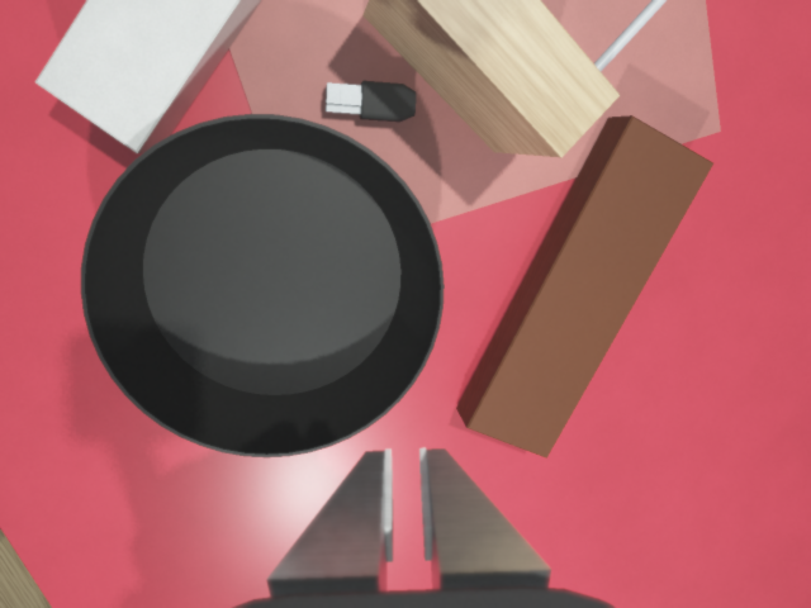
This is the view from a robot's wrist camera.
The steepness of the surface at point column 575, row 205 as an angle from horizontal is 90 degrees.
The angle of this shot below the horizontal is 72 degrees.
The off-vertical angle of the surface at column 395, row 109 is 88 degrees.
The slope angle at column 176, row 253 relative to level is 0 degrees.
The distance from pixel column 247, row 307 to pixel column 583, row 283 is 15.9 cm.
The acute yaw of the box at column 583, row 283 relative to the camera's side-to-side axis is 64 degrees.
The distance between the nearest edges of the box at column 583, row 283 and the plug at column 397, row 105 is 8.6 cm.
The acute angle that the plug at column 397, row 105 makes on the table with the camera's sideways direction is 4 degrees.
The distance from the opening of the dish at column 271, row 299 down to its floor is 3.6 cm.
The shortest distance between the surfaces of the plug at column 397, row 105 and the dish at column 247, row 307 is 1.6 cm.
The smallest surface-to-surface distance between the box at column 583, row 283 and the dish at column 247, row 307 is 4.5 cm.
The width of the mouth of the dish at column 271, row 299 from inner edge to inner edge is 14.0 cm.
